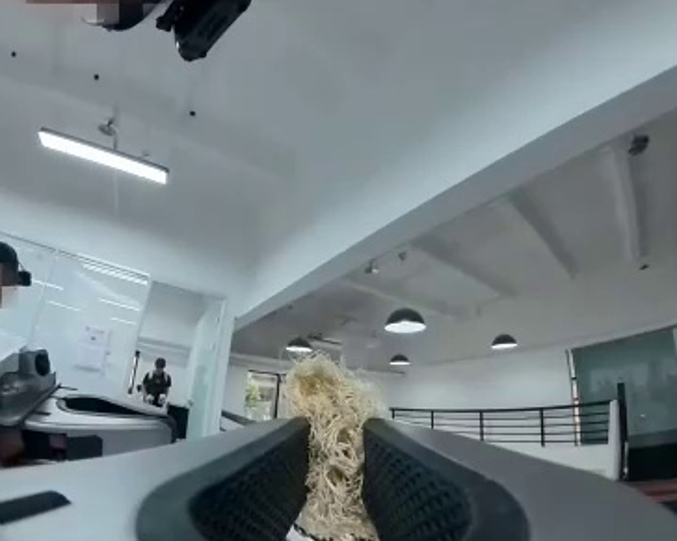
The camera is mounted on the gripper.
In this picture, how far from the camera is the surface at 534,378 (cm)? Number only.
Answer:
481.6
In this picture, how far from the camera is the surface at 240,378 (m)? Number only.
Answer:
5.850
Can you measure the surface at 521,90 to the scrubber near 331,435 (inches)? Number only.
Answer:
58.5
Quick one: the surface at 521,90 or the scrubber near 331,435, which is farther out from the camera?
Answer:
surface at 521,90
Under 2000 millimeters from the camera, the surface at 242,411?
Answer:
nope
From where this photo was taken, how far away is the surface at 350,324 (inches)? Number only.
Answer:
239.5
